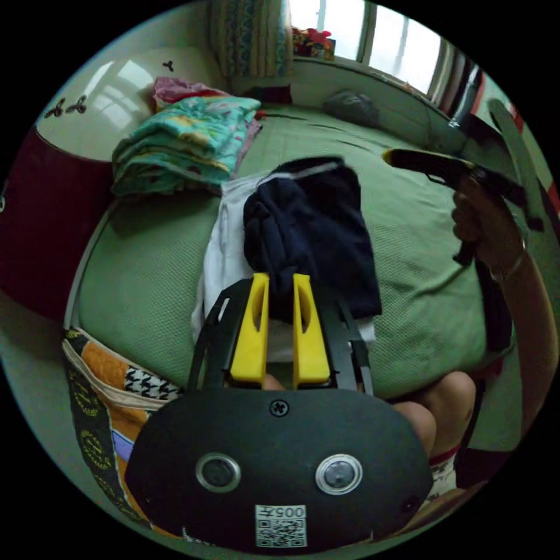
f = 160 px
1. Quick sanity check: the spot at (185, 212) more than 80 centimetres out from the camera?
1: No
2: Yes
1
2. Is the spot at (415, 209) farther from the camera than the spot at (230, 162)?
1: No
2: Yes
2
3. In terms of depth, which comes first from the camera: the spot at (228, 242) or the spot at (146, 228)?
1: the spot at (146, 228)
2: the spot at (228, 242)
2
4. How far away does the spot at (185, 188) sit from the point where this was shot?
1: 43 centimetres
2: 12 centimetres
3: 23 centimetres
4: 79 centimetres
1
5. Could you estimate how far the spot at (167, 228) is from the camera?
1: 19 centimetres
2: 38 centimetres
2
